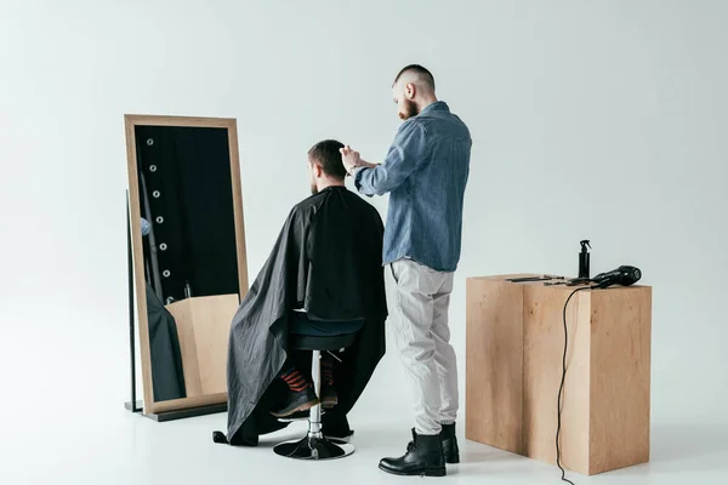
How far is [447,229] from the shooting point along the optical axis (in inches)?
149

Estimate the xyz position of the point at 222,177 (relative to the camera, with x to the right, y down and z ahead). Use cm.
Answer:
(-72, -33, 496)

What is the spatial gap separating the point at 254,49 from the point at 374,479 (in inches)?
152

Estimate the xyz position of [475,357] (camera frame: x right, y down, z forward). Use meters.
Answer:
(0.49, 0.50, 4.25)

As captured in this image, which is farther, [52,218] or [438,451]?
[52,218]

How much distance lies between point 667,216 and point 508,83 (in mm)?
1406

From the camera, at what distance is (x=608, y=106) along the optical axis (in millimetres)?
6645

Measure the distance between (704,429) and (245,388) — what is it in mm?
2113

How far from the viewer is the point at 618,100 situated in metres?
6.64

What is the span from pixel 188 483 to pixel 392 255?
46.0 inches

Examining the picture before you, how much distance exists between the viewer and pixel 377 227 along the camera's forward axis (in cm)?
416

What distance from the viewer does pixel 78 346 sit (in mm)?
6152

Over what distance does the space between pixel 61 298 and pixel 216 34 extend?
2.09 meters

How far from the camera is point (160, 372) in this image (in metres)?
4.73

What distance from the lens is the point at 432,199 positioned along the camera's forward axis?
12.5 ft

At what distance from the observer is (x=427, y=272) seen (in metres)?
3.77

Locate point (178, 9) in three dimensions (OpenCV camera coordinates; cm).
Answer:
(-126, -160, 663)

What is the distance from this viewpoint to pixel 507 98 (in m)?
6.70

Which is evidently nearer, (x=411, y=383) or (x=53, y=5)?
(x=411, y=383)

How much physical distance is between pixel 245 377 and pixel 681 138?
3809 millimetres

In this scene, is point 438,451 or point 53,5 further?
point 53,5
